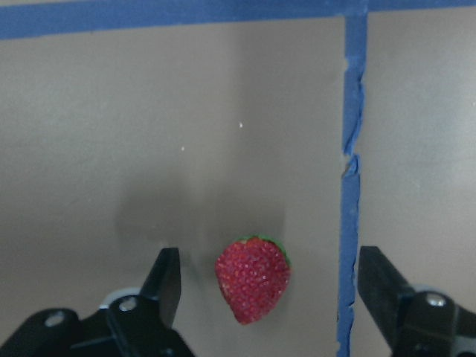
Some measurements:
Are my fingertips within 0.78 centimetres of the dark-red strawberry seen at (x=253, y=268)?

no

